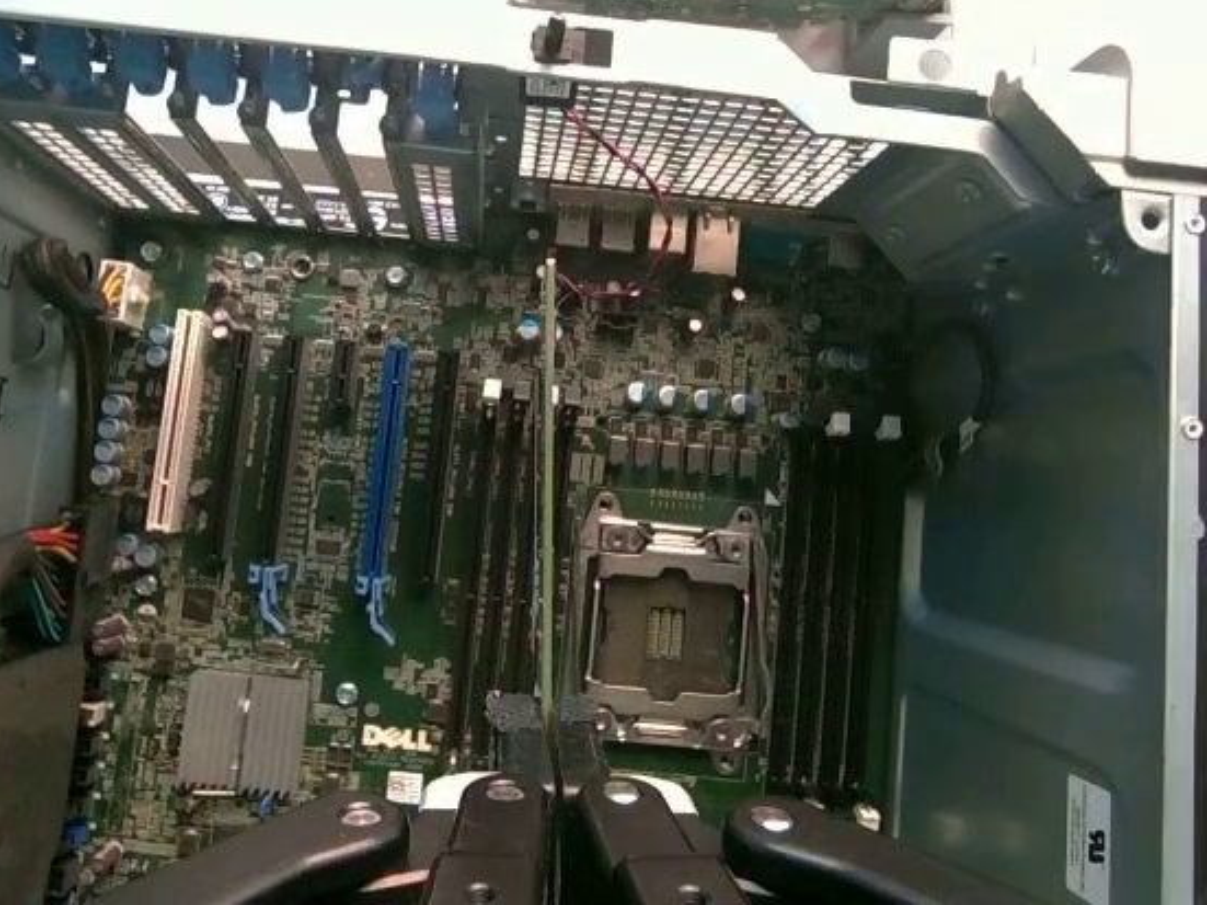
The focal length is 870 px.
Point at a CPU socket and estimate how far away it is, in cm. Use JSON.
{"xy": [669, 597], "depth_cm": 33.8}
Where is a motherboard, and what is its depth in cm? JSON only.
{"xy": [318, 450], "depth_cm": 34.5}
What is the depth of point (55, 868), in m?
0.312
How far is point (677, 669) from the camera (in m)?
0.336
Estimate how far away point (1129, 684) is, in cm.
21.7
